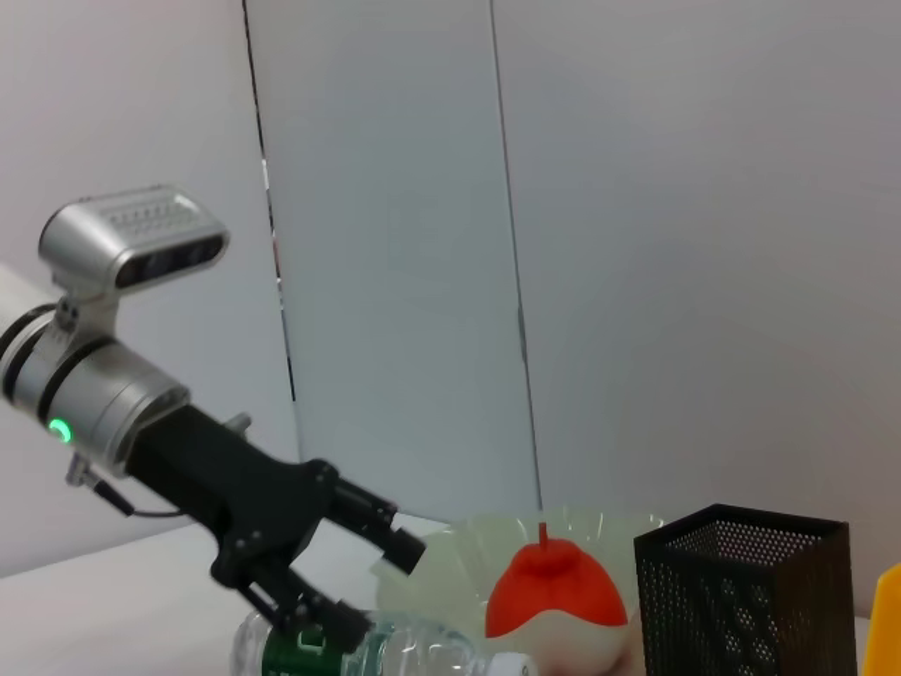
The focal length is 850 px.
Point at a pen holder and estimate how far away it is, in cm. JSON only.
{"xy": [742, 587], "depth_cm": 36.3}
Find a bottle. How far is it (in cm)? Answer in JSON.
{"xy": [404, 644], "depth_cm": 45.3}
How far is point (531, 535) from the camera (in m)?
0.648
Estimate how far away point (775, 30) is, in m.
0.531
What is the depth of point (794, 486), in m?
0.570
